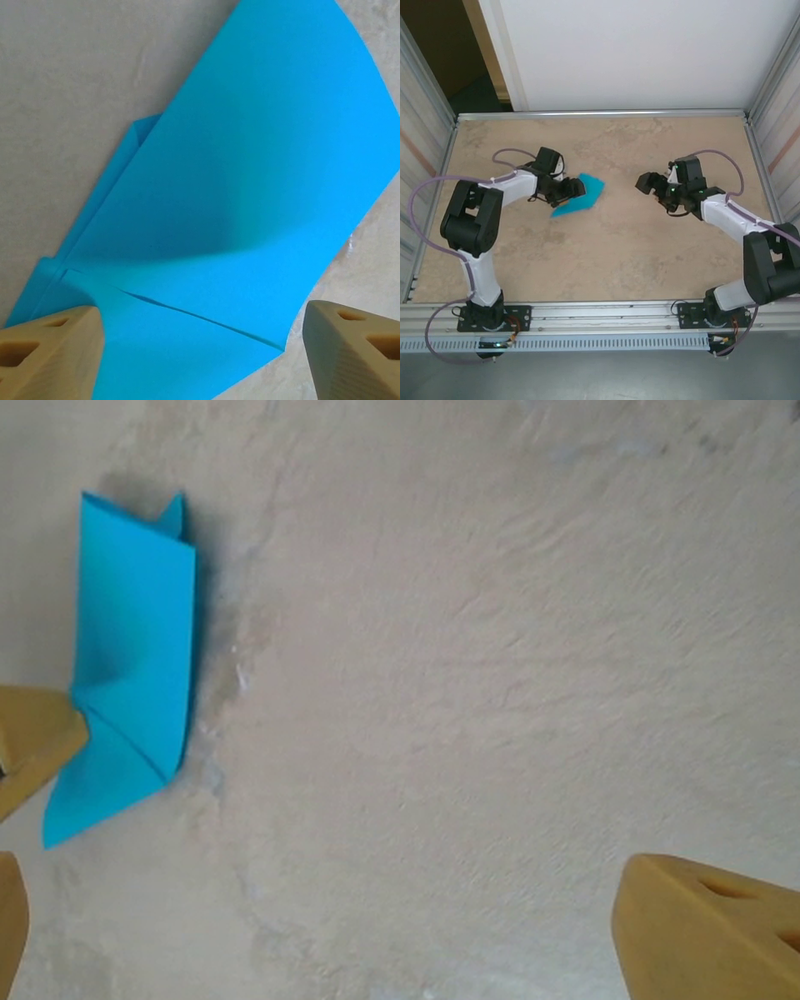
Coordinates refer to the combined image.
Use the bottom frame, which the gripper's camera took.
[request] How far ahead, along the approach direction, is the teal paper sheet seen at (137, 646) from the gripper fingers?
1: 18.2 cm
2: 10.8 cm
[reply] 1
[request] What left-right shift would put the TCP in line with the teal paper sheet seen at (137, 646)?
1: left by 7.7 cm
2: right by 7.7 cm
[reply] 1
